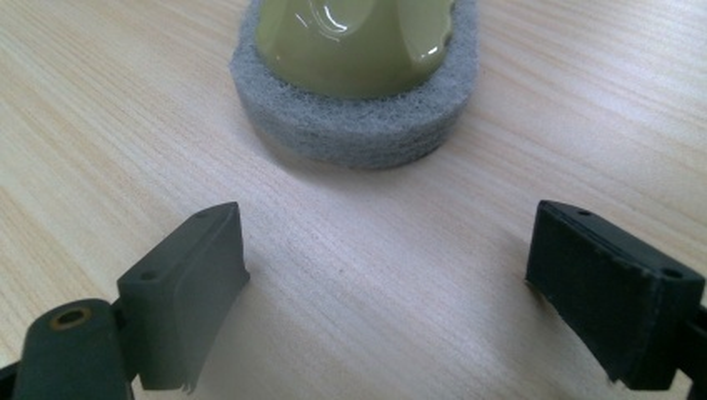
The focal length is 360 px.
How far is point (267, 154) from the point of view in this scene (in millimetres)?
124

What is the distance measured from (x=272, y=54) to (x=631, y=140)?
0.409ft

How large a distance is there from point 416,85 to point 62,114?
0.130 meters

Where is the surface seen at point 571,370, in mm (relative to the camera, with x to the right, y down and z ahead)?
(56, 44, 92)

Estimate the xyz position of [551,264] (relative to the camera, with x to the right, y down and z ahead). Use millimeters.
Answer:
(45, 15, 81)

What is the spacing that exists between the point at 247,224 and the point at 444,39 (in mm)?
82

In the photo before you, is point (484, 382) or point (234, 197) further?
point (234, 197)

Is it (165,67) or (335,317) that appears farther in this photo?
(165,67)

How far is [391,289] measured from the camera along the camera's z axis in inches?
4.03

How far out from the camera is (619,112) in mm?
132

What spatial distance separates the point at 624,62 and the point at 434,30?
0.303 feet

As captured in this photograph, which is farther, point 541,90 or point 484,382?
point 541,90

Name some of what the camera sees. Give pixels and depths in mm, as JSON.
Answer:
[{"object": "scrubbing sponge", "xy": [359, 117], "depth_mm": 104}]

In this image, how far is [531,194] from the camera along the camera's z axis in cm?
11.6

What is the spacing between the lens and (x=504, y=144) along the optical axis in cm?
12.6

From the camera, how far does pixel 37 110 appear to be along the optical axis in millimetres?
135

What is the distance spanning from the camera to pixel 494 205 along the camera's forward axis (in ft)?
0.376

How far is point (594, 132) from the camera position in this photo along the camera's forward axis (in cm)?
12.8
